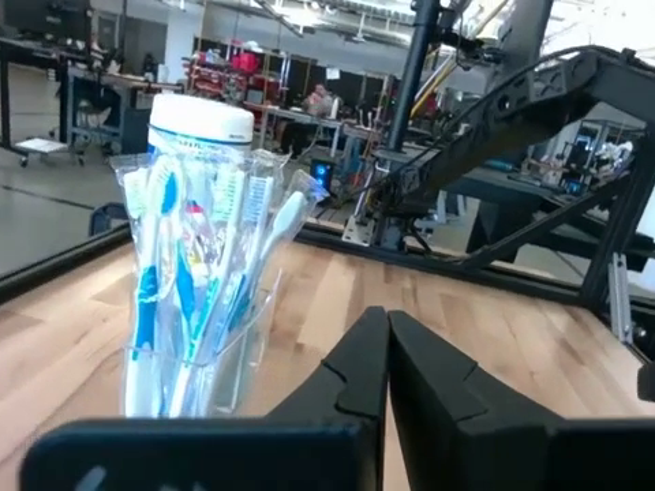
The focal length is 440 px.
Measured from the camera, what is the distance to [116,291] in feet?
1.59

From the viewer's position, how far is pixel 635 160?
674 millimetres

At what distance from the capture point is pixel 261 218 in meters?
0.29

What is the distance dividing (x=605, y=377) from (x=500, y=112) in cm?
35.5

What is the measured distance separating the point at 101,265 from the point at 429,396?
0.55m

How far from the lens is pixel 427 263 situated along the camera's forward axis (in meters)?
0.77

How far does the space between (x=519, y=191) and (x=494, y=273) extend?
41.7cm

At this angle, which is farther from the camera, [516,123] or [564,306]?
[564,306]

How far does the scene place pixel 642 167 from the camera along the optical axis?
0.67 m

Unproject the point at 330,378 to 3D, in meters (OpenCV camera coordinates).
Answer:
(0.001, 0.021, 0.070)

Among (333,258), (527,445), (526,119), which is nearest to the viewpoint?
(527,445)

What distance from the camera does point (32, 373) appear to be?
34.6 centimetres

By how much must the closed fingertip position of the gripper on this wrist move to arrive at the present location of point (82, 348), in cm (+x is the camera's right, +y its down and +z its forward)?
(-22.5, 6.8, 27.6)

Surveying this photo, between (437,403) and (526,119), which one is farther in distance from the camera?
(526,119)

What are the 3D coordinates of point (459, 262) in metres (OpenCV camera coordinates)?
(0.236, 0.031, 0.781)

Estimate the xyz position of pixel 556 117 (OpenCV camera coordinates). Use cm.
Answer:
(24.9, -13.9, 47.0)

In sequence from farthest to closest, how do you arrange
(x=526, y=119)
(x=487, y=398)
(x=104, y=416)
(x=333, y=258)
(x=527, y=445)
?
(x=333, y=258)
(x=526, y=119)
(x=104, y=416)
(x=487, y=398)
(x=527, y=445)

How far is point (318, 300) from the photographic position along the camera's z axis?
57.4 cm

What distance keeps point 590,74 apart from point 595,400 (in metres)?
0.35

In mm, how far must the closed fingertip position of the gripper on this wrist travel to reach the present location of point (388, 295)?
533

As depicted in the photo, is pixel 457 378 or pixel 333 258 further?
pixel 333 258

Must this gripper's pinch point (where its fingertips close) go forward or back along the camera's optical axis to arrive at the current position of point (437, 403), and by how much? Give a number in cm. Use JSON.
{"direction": "back", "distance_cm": 4.4}

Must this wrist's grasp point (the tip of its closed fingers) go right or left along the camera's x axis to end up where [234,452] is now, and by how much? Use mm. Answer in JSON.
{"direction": "left", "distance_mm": 22}

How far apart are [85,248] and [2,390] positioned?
23.7 centimetres

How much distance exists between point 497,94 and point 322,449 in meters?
0.55

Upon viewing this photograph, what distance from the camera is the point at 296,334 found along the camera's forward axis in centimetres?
48.2

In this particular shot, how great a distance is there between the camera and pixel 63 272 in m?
0.49
